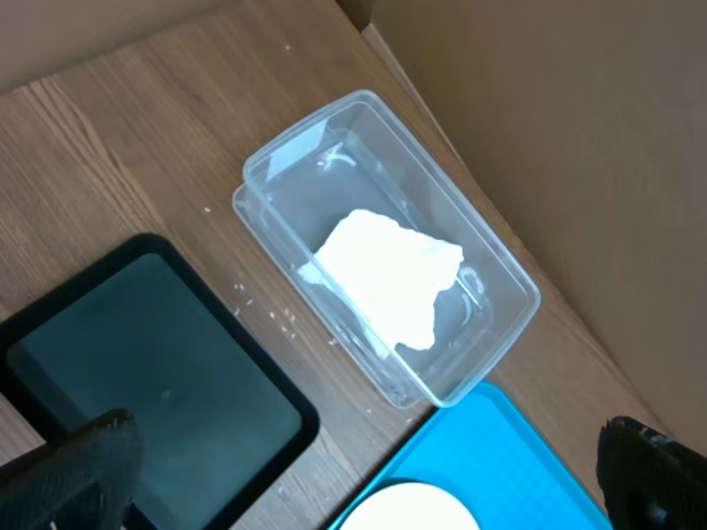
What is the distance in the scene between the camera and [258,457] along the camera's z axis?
48.8 cm

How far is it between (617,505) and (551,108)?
54.1 centimetres

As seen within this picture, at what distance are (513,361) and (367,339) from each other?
224 mm

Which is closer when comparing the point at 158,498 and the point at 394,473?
the point at 158,498

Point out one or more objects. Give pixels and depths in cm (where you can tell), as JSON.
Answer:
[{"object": "clear tub", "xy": [498, 280]}, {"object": "napkin", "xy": [386, 273], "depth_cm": 55.7}]

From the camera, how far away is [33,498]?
2.66 inches

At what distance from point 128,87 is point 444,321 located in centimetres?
46.4

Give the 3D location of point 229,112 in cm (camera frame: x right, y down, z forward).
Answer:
(-15.1, -18.5, 58.8)

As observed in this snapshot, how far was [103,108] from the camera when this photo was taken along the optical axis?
541 mm

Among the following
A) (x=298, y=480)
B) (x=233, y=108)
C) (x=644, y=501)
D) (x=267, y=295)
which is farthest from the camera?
(x=233, y=108)

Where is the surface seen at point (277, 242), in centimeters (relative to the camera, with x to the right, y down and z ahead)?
(-8.3, -2.5, 53.3)

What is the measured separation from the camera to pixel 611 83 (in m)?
0.474

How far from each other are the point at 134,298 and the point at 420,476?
36.5 cm

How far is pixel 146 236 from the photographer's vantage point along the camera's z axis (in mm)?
513

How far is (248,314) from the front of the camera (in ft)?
1.736

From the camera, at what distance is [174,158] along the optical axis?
55.1 centimetres

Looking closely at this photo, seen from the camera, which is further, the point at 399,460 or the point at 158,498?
the point at 399,460

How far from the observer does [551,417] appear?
61.7 centimetres
